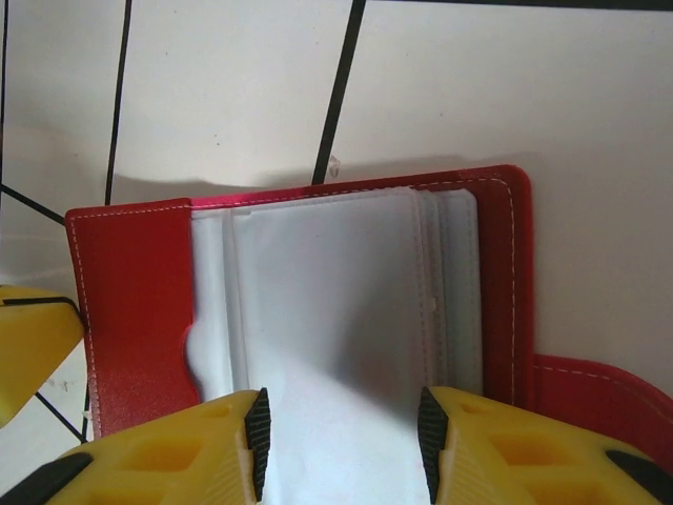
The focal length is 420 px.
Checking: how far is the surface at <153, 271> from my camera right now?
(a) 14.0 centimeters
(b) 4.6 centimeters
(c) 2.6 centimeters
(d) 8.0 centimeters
a
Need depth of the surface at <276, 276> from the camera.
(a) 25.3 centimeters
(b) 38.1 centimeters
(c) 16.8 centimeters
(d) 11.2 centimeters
d
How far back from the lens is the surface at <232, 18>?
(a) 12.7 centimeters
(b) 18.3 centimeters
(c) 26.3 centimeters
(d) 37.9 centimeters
a
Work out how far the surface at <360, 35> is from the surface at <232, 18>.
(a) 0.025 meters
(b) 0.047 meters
b
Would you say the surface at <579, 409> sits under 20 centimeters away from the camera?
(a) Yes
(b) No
a
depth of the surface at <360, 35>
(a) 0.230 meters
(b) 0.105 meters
b
